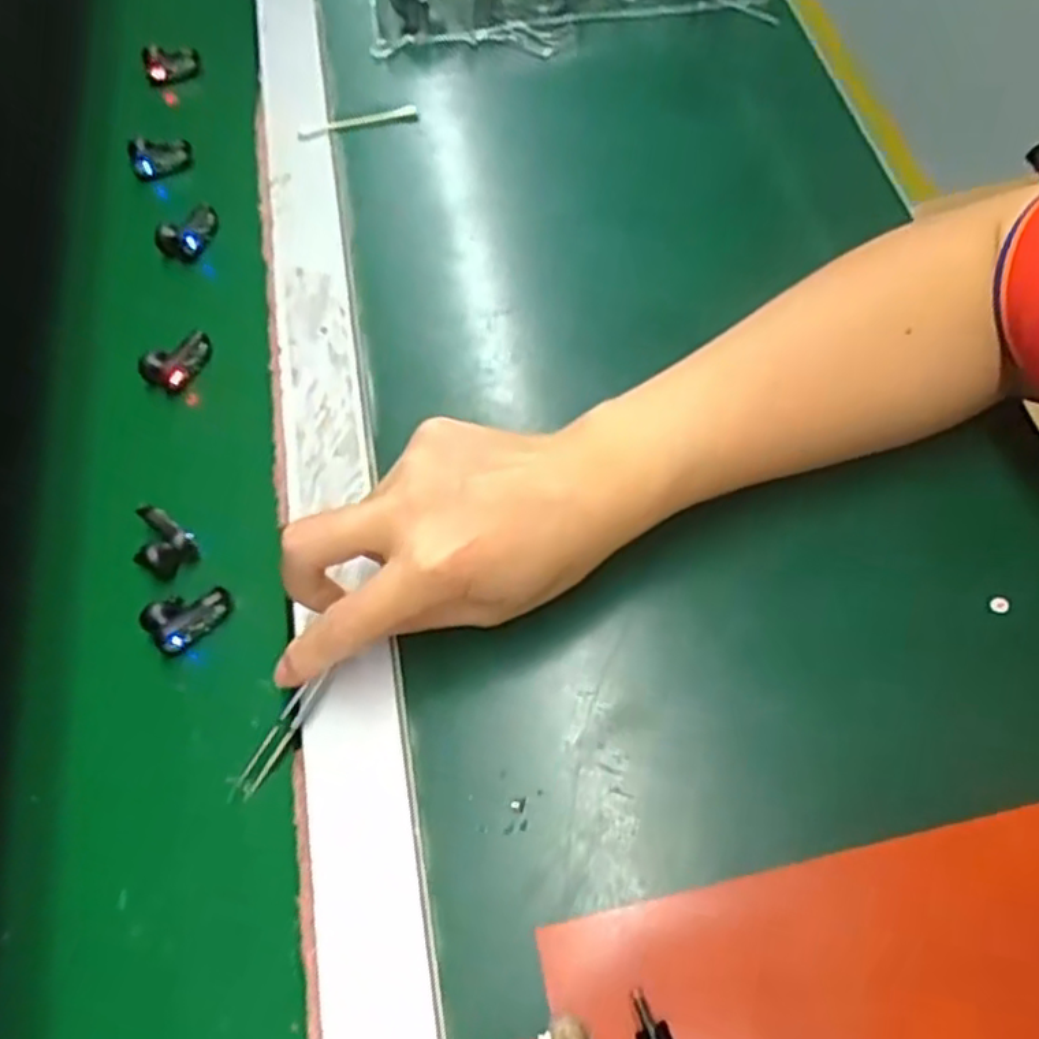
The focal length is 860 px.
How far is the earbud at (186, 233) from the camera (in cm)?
47.7
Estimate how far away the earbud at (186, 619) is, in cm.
37.2
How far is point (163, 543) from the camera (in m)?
0.383
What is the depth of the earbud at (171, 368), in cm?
44.0
